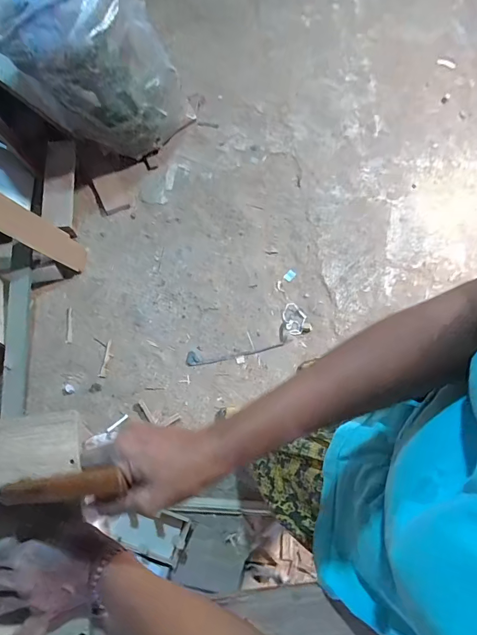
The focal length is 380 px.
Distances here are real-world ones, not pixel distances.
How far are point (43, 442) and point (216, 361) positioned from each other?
843 millimetres

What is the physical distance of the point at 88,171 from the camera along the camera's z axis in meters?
1.531

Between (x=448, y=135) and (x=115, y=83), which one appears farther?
(x=448, y=135)

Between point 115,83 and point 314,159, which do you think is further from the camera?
point 314,159

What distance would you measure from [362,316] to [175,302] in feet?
2.037

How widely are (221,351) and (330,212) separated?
64.2 cm

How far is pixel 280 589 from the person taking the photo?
0.371 meters

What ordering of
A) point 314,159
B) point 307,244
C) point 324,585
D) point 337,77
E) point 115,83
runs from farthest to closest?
point 337,77, point 314,159, point 307,244, point 115,83, point 324,585

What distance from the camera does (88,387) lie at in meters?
1.146

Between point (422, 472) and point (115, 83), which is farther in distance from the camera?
point (115, 83)

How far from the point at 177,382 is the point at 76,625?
0.861 metres

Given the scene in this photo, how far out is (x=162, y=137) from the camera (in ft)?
4.720

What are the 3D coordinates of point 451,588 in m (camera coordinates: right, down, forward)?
(0.104, 0.135, 0.184)

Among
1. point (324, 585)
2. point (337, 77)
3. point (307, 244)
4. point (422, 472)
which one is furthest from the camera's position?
point (337, 77)

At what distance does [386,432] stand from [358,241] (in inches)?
44.28

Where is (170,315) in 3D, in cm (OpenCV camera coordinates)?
(-23.1, 0.2, 125.3)

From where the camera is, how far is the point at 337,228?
1.407 metres

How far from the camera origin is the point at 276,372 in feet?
3.998

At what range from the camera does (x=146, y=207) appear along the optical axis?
1401mm

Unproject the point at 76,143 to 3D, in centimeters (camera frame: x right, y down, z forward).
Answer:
(-60.7, -63.5, 143.9)

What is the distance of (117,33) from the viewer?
43.47 inches

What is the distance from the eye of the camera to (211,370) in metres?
1.196

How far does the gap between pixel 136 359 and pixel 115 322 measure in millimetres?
145
